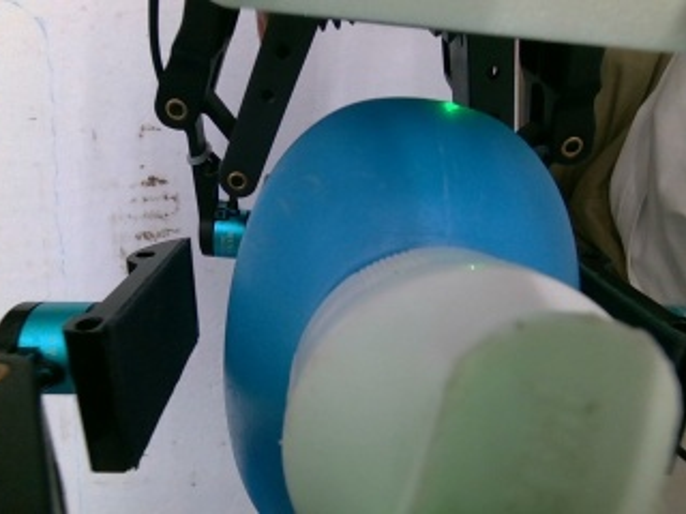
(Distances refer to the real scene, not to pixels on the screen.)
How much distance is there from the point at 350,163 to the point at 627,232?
422 millimetres

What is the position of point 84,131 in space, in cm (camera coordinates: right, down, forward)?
(-16.4, -8.0, 28.7)

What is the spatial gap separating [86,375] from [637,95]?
1.602 feet

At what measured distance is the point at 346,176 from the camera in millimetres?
82

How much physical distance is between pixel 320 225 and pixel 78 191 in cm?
27.0

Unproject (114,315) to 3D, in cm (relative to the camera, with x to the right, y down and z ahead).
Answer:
(-3.8, 1.0, 7.5)

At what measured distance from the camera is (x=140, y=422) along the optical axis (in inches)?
3.28

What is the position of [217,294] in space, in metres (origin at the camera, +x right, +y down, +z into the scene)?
(-0.082, 0.024, 0.301)

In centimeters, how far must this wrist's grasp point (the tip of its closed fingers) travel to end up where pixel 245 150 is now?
5.4

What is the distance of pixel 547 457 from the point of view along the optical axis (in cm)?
5.1

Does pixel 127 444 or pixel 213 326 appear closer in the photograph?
pixel 127 444

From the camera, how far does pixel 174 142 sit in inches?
11.51

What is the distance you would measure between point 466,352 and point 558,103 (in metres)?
0.082

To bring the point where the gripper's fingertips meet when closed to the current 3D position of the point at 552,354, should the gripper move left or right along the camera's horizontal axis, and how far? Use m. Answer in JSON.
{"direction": "right", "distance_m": 0.017}

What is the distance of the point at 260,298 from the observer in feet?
0.266

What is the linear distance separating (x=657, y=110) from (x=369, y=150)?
422mm

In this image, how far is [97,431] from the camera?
77mm

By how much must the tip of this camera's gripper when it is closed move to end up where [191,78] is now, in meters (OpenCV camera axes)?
(-0.049, -0.055, 0.024)

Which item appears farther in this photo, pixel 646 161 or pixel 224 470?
pixel 646 161

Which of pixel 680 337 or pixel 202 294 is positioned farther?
pixel 202 294

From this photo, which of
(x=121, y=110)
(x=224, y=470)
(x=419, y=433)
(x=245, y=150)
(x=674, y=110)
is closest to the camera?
(x=419, y=433)

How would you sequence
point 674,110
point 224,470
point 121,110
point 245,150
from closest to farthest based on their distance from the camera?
point 245,150, point 121,110, point 224,470, point 674,110

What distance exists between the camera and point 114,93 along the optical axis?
28.7 centimetres

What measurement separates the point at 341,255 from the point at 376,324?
0.071 feet

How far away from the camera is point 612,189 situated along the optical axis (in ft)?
1.430

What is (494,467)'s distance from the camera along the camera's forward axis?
5.1cm

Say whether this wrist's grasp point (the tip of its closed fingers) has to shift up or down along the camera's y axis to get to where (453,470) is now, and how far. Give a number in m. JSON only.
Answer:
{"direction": "down", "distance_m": 0.021}
